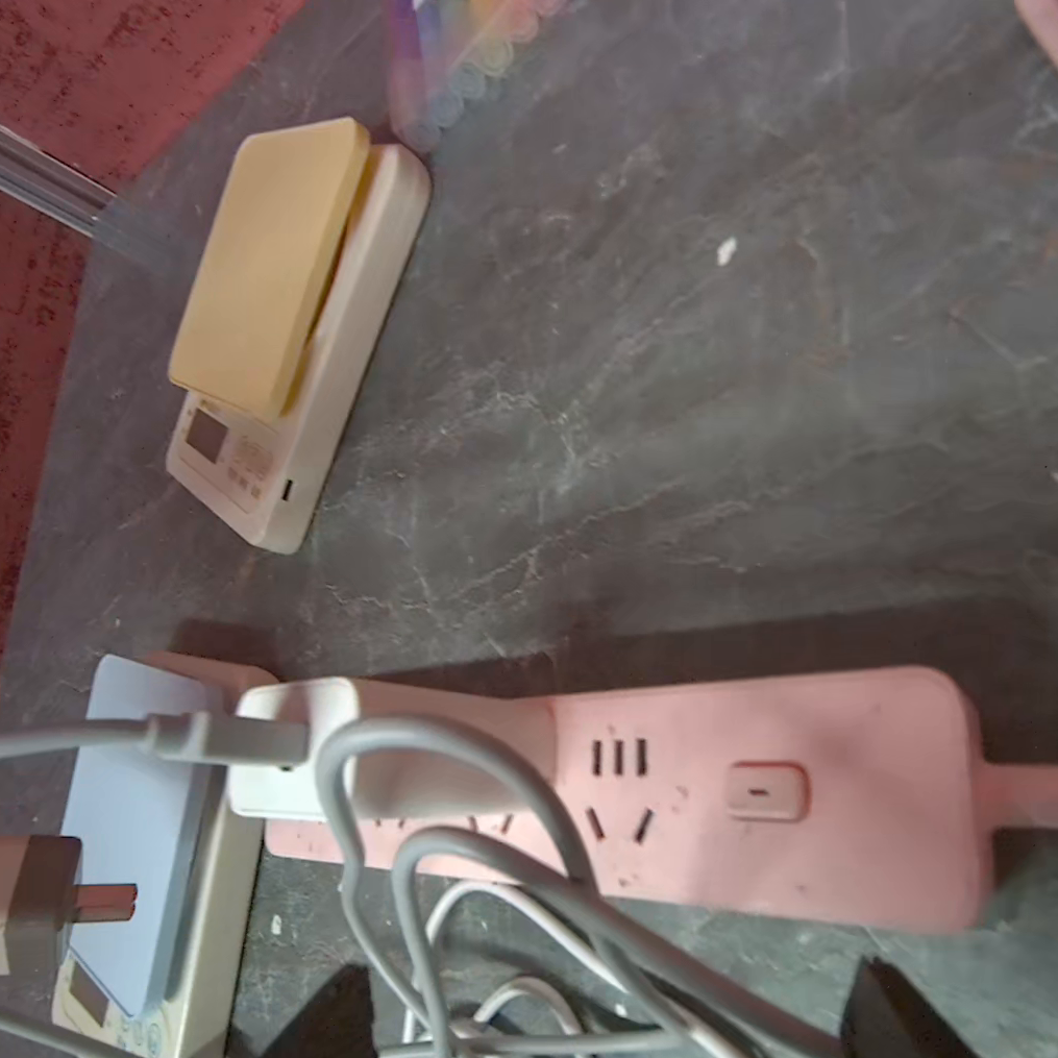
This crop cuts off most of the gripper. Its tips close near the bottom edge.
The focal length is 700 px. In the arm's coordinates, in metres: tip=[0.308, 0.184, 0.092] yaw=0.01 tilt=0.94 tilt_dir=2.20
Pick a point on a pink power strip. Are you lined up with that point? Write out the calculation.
Pink power strip: at (777, 796)
Spot straight below the gripper: (832, 937)
Error right in the picture: about 0.002 m
Error up in the picture: about 0.027 m
Picture right, in the arm's axes = (cos(yaw), sin(yaw)) = (cos(0.01), sin(0.01)) = (1.000, 0.010)
Picture up, in the arm's axes = (-sin(yaw), cos(yaw)) = (-0.010, 1.000)
Move = error right * picture right + error up * picture up = 0.002 * (1.000, 0.010) + 0.027 * (-0.010, 1.000) = (0.002, 0.027) m
Goal = tip + move = (0.308, 0.184) + (0.002, 0.027) = (0.310, 0.211) m
Distance to move = sqrt(0.002^2 + 0.027^2) = 0.027 m
Lined up (within 0.02 m)? 0.027 >= 0.02, so no
